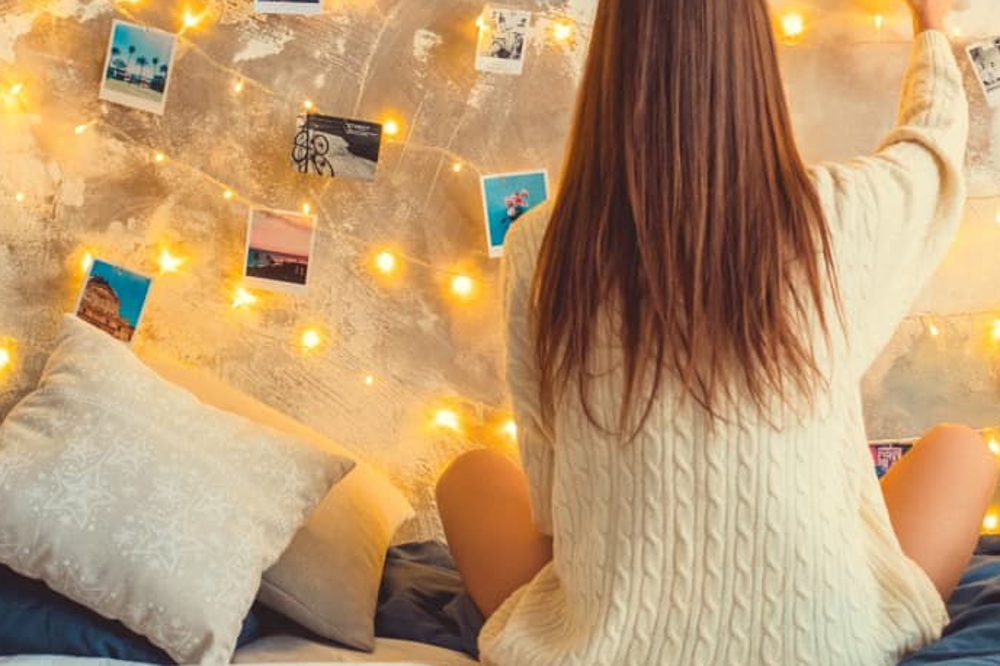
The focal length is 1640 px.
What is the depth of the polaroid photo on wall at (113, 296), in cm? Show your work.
Edge pixels: (128, 268), (105, 332)
Physical span: about 10.6 cm
Span in the image = sqrt((128 - 105)^2 + (332 - 268)^2) = 68 px
Depth = focal length * physical span / span in the image = 1640 * 10.6 / 68 = 255.6 cm
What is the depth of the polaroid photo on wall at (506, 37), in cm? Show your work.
Edge pixels: (504, 7), (504, 74)
Physical span: about 10.5 cm
Span in the image = 74 - 7 = 67 px
Depth = focal length * physical span / span in the image = 1640 * 10.5 / 67 = 257.0 cm
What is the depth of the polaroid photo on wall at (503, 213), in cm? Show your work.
Edge pixels: (498, 173), (498, 257)
Physical span: about 13.1 cm
Span in the image = 257 - 173 = 84 px
Depth = focal length * physical span / span in the image = 1640 * 13.1 / 84 = 255.8 cm
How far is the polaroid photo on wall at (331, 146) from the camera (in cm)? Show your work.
Edge pixels: (291, 141), (379, 154)
Physical span: about 14.0 cm
Span in the image = sqrt((379 - 291)^2 + (154 - 141)^2) = 89 px
Depth = focal length * physical span / span in the image = 1640 * 14.0 / 89 = 258.0 cm
